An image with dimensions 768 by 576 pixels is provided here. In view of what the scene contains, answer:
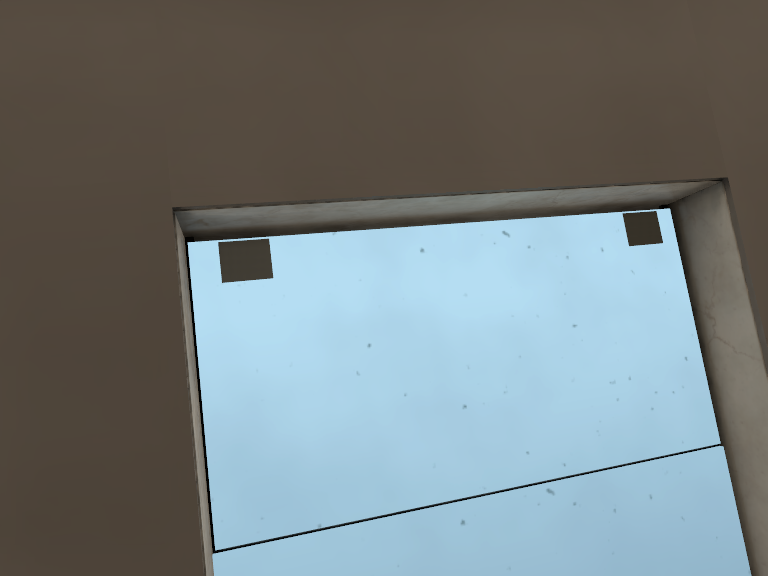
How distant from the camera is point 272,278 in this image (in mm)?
774

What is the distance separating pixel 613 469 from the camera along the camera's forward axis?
33.65 inches

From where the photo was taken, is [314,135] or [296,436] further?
[296,436]

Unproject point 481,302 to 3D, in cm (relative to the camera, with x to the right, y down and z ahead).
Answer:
(14.8, 2.2, 84.6)

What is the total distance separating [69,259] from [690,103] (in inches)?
35.14

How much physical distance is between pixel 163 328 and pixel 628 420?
697 mm

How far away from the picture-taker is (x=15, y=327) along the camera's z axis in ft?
1.911

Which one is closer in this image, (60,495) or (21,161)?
(60,495)

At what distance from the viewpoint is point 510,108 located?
779 millimetres

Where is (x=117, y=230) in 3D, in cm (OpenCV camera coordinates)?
(-29.8, -6.4, 62.4)

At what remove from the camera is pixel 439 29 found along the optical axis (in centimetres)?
77.3

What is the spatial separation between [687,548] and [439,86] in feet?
2.590

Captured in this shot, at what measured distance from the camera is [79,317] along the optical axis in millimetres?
599

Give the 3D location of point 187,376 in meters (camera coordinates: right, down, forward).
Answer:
(-0.220, 0.099, 0.625)

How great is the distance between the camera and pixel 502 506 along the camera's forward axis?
800mm

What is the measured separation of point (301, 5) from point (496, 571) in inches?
32.00

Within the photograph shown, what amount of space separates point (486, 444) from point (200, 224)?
502mm

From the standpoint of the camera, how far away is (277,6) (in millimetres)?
718

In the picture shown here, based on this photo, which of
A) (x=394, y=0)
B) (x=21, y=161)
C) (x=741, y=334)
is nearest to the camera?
(x=21, y=161)

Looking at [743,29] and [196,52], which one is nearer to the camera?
[196,52]

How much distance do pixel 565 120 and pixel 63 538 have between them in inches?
31.47

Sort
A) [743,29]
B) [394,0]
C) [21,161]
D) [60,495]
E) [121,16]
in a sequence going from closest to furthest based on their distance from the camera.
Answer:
[60,495] → [21,161] → [121,16] → [394,0] → [743,29]

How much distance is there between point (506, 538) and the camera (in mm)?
793
